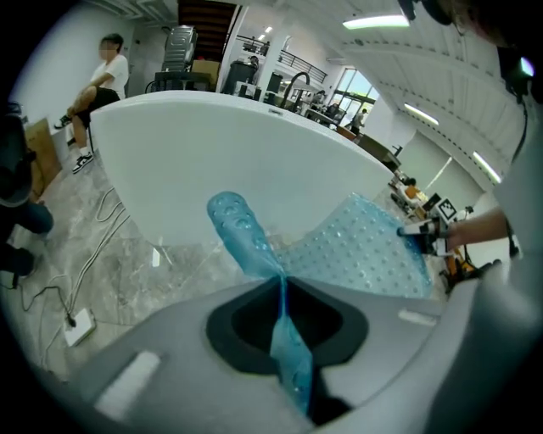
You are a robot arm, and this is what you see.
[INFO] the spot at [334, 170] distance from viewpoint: 0.46 m
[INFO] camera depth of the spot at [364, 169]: 0.51 m
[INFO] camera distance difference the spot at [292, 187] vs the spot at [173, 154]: 0.22 m
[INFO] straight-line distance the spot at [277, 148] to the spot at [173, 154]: 0.26 m
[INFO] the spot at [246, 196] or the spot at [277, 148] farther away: the spot at [246, 196]
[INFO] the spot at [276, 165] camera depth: 0.37 m
